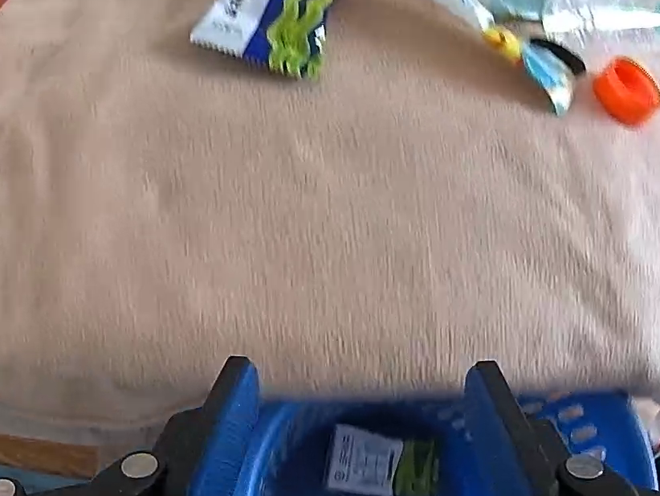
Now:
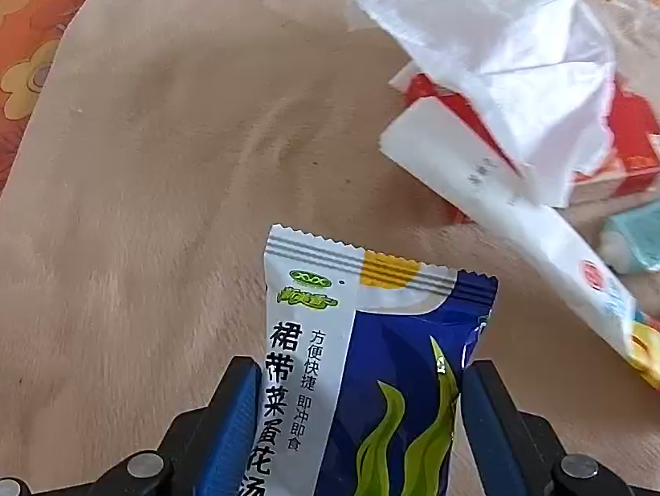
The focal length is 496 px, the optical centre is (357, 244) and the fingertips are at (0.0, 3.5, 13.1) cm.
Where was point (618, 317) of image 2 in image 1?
[471, 6]
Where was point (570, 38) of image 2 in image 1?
out of view
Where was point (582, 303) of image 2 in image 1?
out of view
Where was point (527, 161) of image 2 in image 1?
out of view
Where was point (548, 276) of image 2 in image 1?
out of view
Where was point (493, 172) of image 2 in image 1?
out of view
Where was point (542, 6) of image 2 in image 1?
out of view
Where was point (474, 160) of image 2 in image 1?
out of view
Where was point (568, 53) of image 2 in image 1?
out of view
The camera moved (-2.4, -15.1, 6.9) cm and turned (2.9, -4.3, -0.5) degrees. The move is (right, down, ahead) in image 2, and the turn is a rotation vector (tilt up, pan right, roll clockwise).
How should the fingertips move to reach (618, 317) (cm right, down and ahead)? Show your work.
Match in image 1: (471, 6)
Lens distortion: too large to triangulate
Depth: about 18.2 cm
Right of the camera: about 10.7 cm
Down from the camera: about 3.0 cm
From the fingertips = (right, down, depth) - fingertips = (10.7, 3.0, 18.2) - (0.0, 3.5, 13.1) = (10.7, -0.5, 5.1) cm
Is that point where the fingertips would close? no
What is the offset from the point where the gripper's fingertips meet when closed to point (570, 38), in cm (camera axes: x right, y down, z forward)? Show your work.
Match in image 1: out of view, so can't triangulate
Depth: about 22.5 cm
Right of the camera: about 11.1 cm
Down from the camera: about -10.7 cm
From the fingertips = (right, down, depth) - fingertips = (11.1, -10.7, 22.5) - (0.0, 3.5, 13.1) = (11.1, -14.2, 9.4) cm
Is that point where the fingertips would close? no
